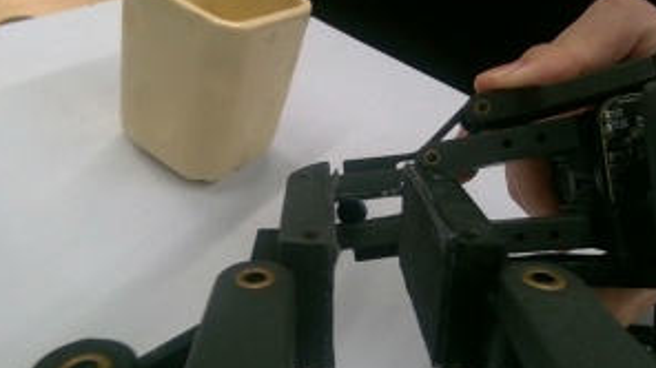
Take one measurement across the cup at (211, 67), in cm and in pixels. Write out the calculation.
Actual span ≈ 9.8 cm
Opposite edges: (122, 44), (289, 88)
Apparent span = √((289 − 122)² + (88 − 44)²) = 173 px
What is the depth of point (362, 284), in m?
0.286
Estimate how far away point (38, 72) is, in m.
0.342
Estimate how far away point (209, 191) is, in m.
0.304
